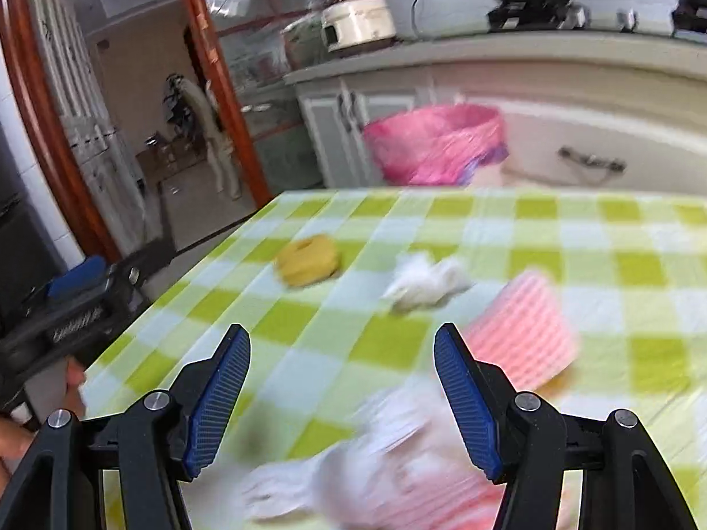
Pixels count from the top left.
Grasp planning: width of the crumpled white tissue?
(A) 5.0 centimeters (B) 2.3 centimeters (C) 1.1 centimeters
(A)
What is the depth value of the crumpled white tissue?
(A) 20.3 centimeters (B) 41.7 centimeters (C) 29.1 centimeters
(C)
What is the longest measurement of the crumpled white tissue?
(A) 4.0 centimeters (B) 7.3 centimeters
(B)
